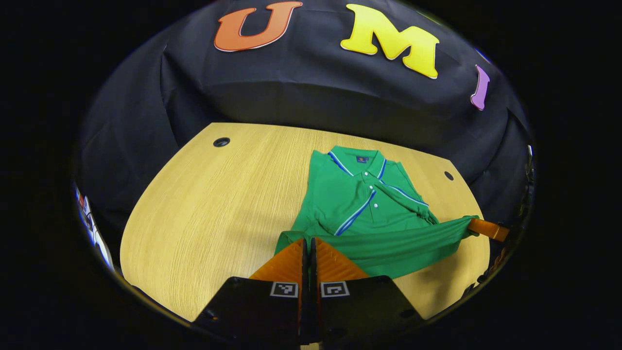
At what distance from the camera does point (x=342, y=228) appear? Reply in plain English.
The camera is 23.9 centimetres from point (x=342, y=228).
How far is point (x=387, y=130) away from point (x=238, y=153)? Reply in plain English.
Close to 50.2 centimetres.
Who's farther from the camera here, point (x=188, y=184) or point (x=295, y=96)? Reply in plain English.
I'd go with point (x=295, y=96).
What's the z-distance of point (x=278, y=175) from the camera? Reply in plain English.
Close to 33.2 centimetres.
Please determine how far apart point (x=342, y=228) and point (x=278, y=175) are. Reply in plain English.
About 18.4 centimetres.
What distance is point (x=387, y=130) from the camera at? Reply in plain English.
49.6 centimetres.
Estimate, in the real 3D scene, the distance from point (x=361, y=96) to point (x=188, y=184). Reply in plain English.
My estimate is 54.8 centimetres.
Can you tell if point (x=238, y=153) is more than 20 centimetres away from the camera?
yep
